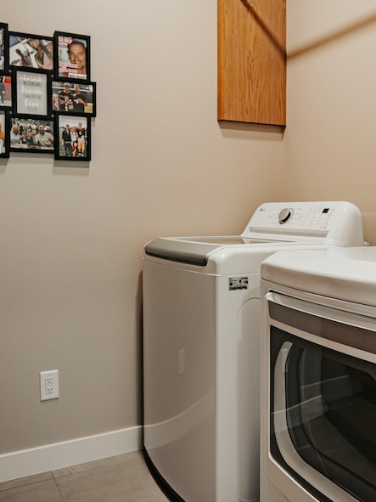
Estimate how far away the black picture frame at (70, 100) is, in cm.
205.3
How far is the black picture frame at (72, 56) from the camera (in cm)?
203.7
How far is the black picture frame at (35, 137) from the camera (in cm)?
199.5
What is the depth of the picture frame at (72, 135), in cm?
206.6
